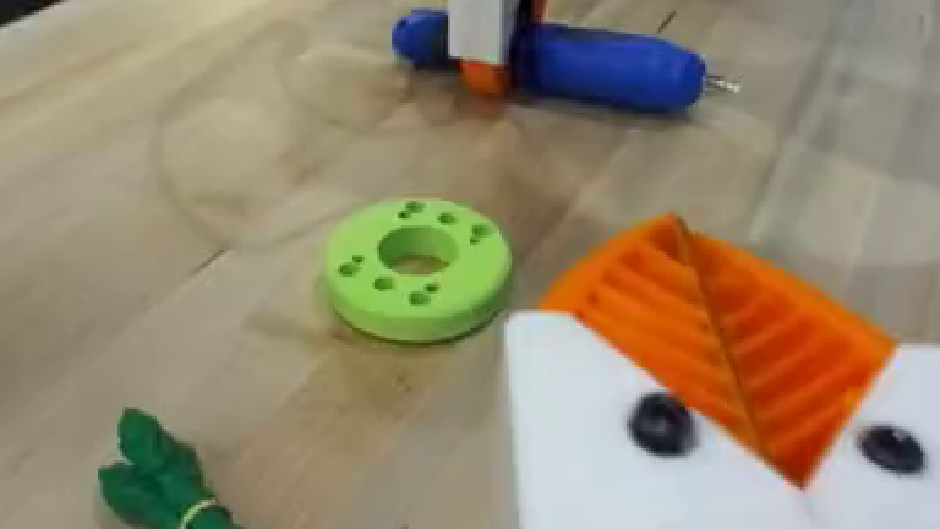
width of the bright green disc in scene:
8.6 cm
